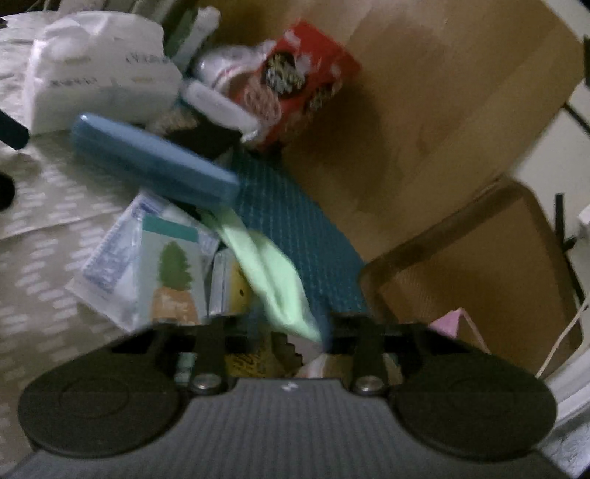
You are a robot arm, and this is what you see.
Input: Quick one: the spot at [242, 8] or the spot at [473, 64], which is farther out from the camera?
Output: The spot at [242, 8].
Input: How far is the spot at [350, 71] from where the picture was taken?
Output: 285 mm.
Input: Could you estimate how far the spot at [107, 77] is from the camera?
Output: 146 mm.
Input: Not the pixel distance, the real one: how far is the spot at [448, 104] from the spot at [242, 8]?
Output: 385 mm.
